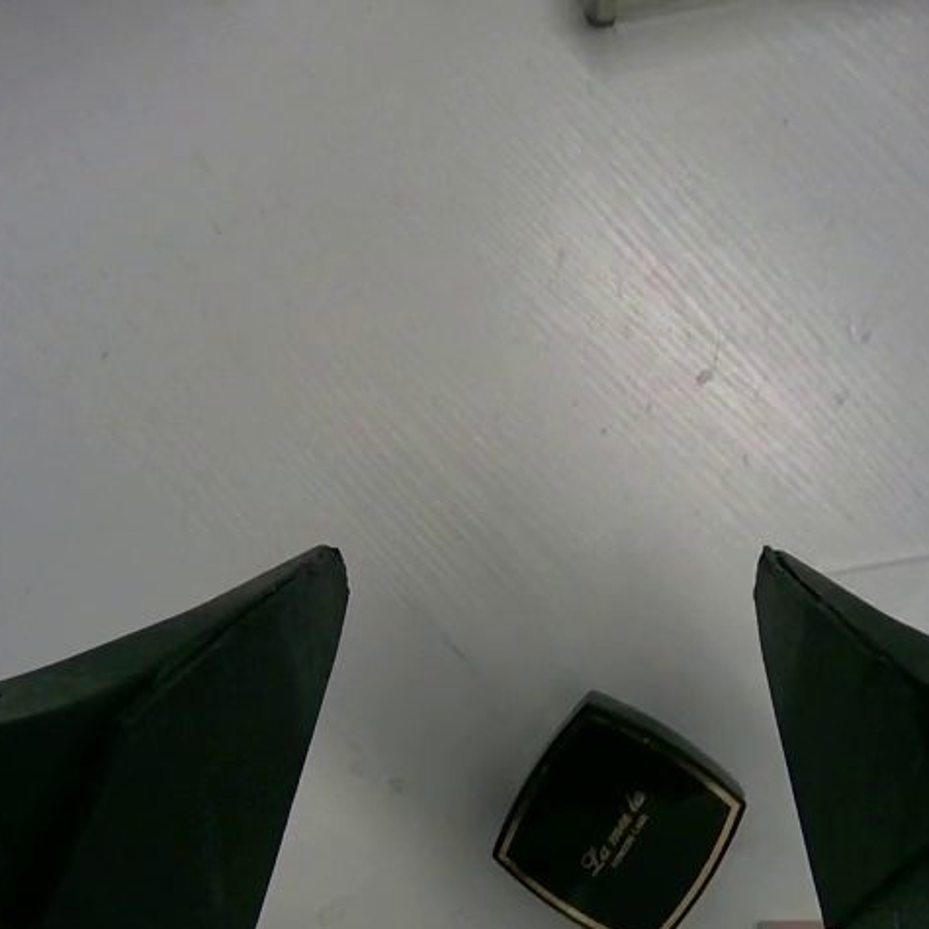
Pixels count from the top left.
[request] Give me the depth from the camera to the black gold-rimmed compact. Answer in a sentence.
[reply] Seen from the camera, the black gold-rimmed compact lies at a depth of 9.7 in.
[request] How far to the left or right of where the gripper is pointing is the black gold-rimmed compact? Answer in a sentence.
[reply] The off-center distance of the black gold-rimmed compact from the gripper centerline is 0.8 in to the right.
